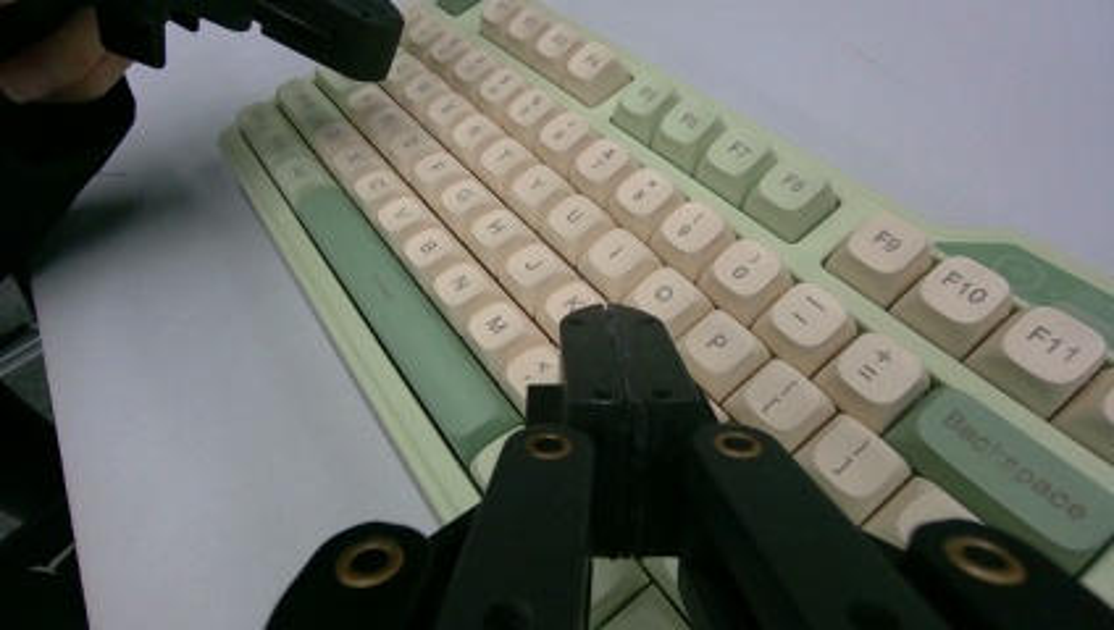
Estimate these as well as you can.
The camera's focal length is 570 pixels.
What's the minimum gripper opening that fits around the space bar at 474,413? 0.018 metres
